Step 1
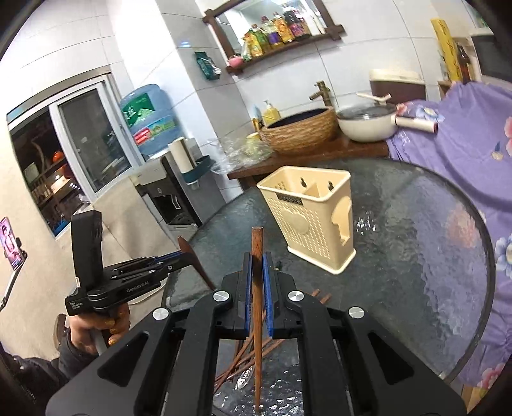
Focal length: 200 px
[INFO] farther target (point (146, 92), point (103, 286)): point (146, 92)
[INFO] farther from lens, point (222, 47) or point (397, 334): point (222, 47)
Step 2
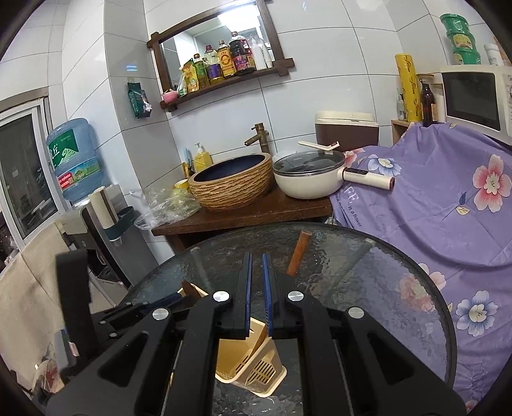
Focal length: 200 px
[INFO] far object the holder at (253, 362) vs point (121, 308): point (121, 308)
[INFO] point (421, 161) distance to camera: 54.4 cm
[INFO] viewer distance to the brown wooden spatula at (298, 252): 13.5 cm
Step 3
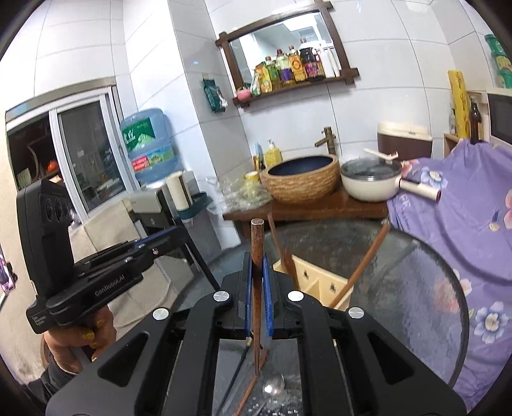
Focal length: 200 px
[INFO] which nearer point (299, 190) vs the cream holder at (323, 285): the cream holder at (323, 285)
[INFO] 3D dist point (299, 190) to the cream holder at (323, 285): 56.2 cm
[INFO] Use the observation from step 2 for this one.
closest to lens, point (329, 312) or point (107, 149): point (329, 312)
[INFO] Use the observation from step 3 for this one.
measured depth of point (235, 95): 114.5 cm
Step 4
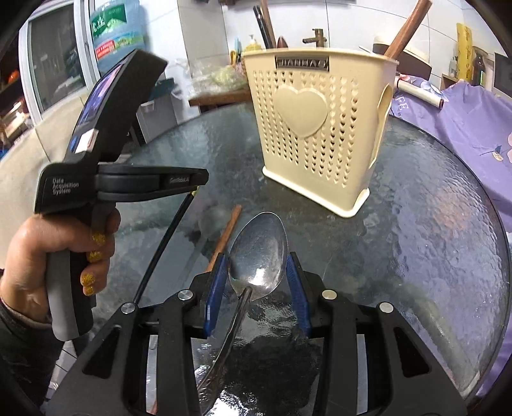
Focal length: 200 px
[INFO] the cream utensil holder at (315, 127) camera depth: 15.5 cm
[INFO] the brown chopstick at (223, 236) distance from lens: 18.9 cm
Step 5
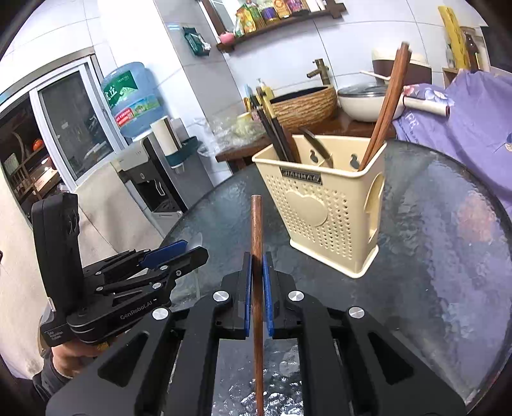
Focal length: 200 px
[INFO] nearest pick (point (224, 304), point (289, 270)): point (224, 304)
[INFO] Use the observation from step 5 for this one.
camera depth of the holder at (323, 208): 18.7 cm
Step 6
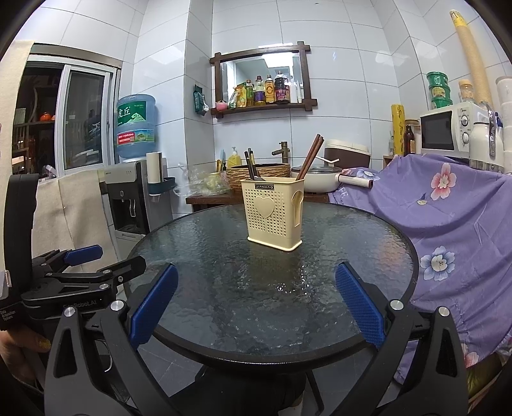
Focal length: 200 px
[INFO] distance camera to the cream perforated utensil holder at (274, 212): 43.1 cm
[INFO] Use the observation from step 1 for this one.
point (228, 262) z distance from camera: 44.1 cm
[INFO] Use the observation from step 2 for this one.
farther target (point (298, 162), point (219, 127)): point (219, 127)
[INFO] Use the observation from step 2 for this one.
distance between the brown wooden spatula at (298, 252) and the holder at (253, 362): 11.0 cm
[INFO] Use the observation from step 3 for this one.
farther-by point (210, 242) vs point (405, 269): 80.7 cm
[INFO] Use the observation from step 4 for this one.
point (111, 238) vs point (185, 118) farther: point (185, 118)
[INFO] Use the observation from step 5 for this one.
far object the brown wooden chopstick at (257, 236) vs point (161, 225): point (161, 225)
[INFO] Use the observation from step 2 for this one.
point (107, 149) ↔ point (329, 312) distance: 107.1 cm
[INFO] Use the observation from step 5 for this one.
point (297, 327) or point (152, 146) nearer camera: point (297, 327)
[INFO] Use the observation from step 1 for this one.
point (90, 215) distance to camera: 14.8 cm
